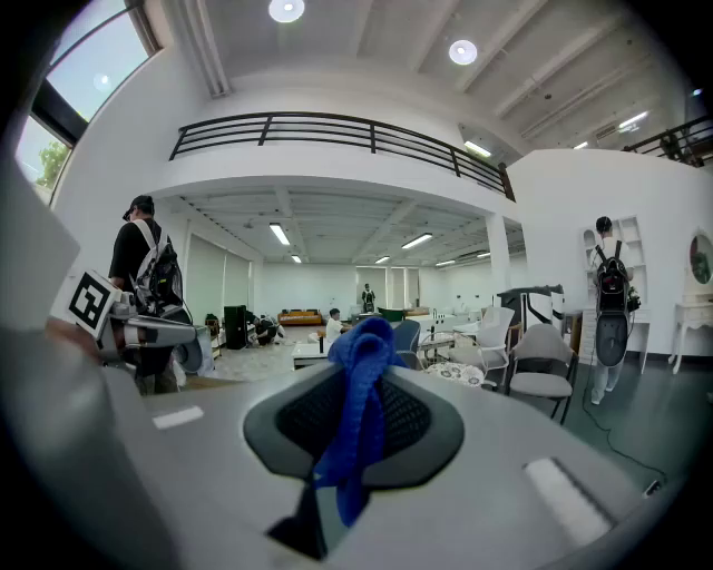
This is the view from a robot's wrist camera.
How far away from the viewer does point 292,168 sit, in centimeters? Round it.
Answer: 158 centimeters.
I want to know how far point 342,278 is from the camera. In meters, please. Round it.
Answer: 6.00 meters.
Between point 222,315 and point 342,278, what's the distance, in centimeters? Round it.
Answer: 397 centimeters.
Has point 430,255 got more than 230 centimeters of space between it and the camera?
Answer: Yes.
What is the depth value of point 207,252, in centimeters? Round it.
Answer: 312 centimeters.
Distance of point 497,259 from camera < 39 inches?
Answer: No.
